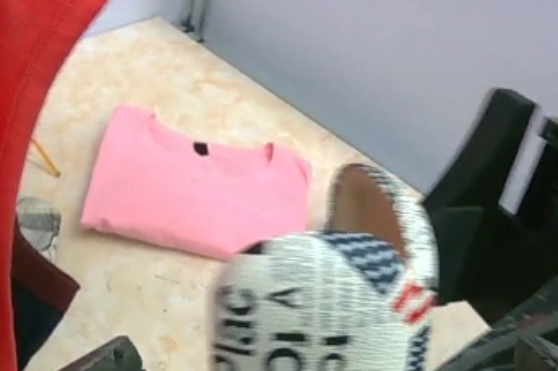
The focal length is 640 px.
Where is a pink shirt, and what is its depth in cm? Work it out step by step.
Pixel: (206, 198)
Endpoints: (96, 163), (307, 218)
Size in the image = sqrt((307 - 96)^2 + (218 - 163)^2) = 218 px
Real size ≈ 23.4 cm
Depth = focal length * real size / size in the image = 640 * 23.4 / 218 = 68.7 cm
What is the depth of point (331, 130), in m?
0.909
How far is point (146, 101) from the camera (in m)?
0.804
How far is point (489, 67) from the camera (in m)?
0.797
